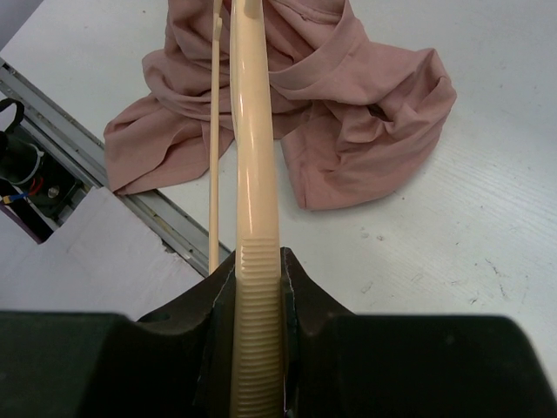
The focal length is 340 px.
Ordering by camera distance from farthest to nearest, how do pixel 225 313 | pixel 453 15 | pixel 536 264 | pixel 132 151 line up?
1. pixel 132 151
2. pixel 453 15
3. pixel 536 264
4. pixel 225 313

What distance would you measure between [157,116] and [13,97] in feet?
1.242

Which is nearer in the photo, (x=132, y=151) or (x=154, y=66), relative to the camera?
(x=154, y=66)

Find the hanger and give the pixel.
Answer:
(255, 174)

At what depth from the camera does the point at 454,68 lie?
14.78 inches

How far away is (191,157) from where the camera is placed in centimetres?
43.8

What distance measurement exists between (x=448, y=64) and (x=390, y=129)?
0.465ft

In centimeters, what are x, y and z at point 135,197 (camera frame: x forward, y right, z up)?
(46.1, -19.5, 2.3)

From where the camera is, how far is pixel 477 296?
30.8 centimetres

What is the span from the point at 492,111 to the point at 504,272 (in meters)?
0.166

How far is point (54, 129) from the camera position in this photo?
21.90 inches

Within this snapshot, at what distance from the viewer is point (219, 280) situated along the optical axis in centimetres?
9.9

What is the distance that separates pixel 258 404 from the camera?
9.4 centimetres

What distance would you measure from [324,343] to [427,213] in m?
0.342

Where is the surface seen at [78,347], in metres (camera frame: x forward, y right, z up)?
(0.032, -0.019, -0.013)

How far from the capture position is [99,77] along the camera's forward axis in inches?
21.40

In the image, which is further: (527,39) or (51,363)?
(527,39)

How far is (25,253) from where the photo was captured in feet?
1.588
